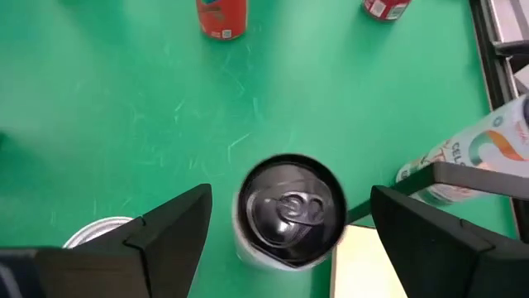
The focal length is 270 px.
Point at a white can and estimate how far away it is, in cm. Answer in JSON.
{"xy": [489, 147], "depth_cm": 19.0}
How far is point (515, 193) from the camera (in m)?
0.12
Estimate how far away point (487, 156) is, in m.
0.19
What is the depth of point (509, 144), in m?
0.18
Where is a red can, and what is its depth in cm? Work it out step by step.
Pixel: (221, 12)
Opposite edges: (199, 19), (246, 19)
Apparent size = 246 - 199 = 47 px
True size ≈ 6.0 cm
Distance = focal length · true size / apparent size = 270 · 6.0 / 47 = 34.5 cm
